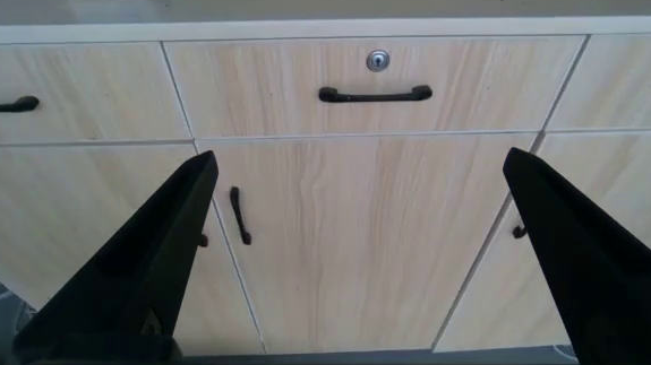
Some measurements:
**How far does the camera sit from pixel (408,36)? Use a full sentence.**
The camera is separated from pixel (408,36) by 0.380 meters.

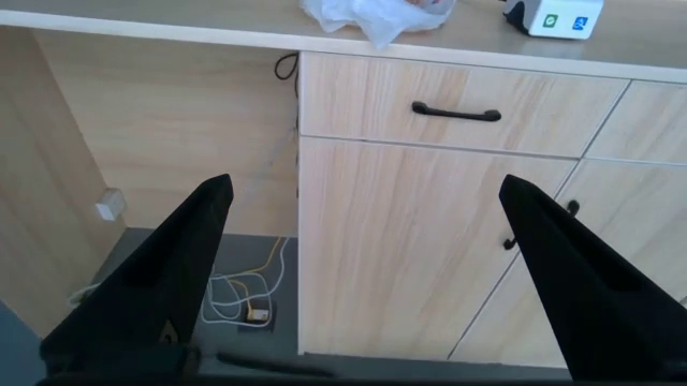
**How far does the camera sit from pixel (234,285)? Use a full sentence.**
The camera is separated from pixel (234,285) by 1.297 meters.

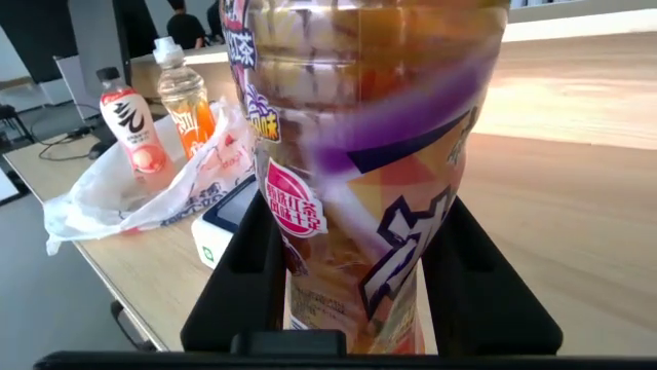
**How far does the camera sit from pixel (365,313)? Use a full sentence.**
The camera is separated from pixel (365,313) by 0.093 meters.

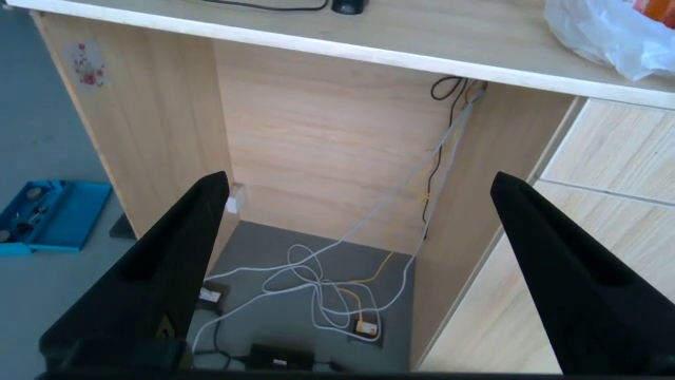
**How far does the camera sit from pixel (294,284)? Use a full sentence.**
The camera is separated from pixel (294,284) by 1.309 meters.

